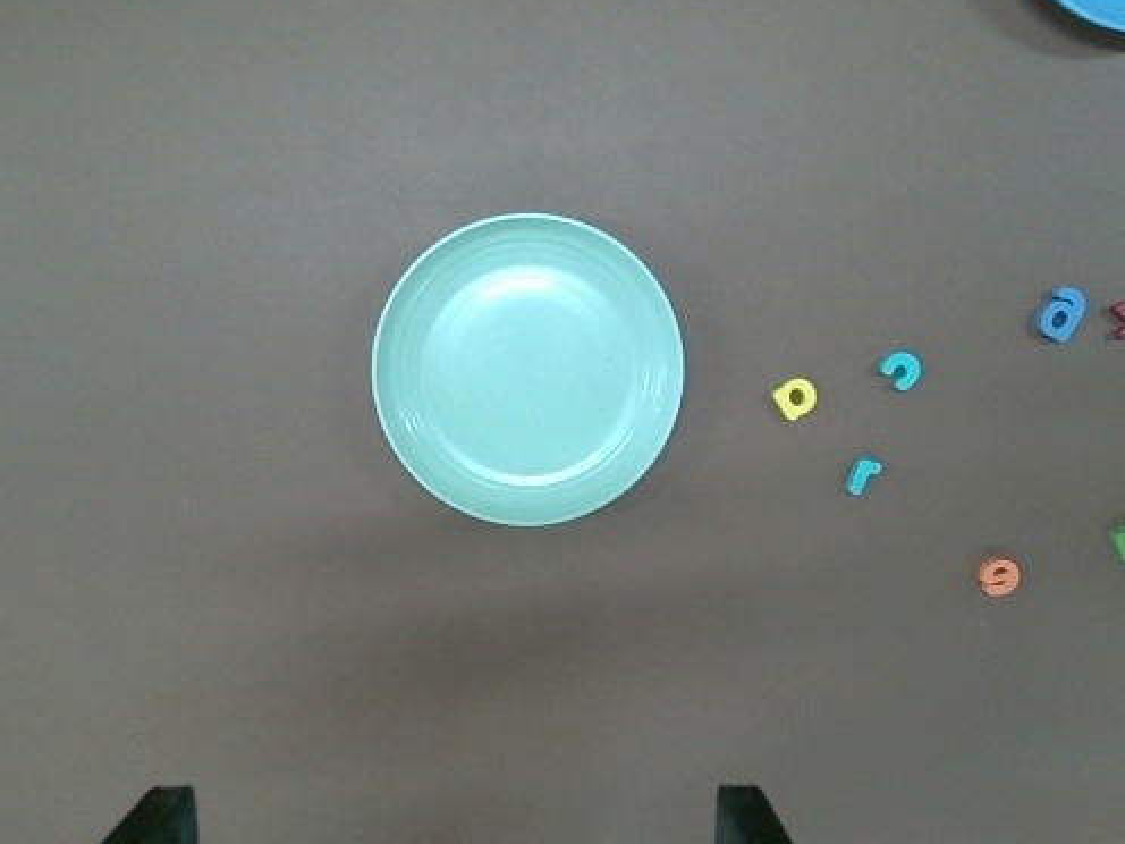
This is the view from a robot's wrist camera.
<question>Check whether the width of the green plate at 525,350 is under 400 mm.</question>
<answer>Yes</answer>
